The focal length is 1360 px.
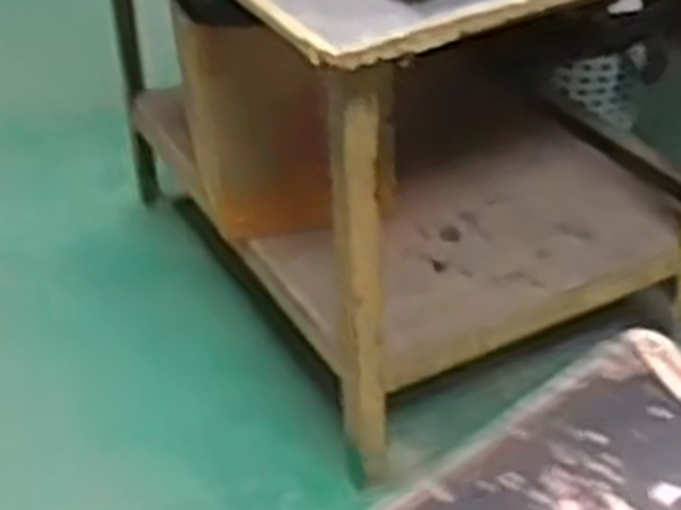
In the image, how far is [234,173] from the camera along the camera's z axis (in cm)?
133.1

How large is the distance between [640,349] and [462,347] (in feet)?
3.07

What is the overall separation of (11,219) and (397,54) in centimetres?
78.4

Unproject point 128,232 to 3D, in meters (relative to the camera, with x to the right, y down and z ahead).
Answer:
(-0.246, -0.027, 1.633)

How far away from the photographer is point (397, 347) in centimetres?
122.0

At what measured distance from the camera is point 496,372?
1315 millimetres

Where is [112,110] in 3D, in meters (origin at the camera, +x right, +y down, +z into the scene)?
(-0.287, -0.185, 1.768)

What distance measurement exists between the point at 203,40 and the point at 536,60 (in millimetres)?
431

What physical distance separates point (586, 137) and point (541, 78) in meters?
0.09

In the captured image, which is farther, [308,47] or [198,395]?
[198,395]

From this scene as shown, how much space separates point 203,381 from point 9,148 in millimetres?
434

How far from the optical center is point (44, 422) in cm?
143.1

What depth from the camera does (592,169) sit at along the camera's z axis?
1447 millimetres

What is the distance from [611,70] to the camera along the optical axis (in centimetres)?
155.9

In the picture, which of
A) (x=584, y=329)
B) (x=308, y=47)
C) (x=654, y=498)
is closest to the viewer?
(x=654, y=498)

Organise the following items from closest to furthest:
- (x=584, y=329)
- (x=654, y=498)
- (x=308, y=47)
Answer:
(x=654, y=498), (x=308, y=47), (x=584, y=329)

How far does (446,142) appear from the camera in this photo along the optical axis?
1.47 m

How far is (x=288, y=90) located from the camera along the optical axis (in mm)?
1263

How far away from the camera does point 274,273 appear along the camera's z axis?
1314 mm

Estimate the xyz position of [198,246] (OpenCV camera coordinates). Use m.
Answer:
(-0.165, -0.010, 1.626)

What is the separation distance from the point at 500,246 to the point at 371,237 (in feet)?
0.83
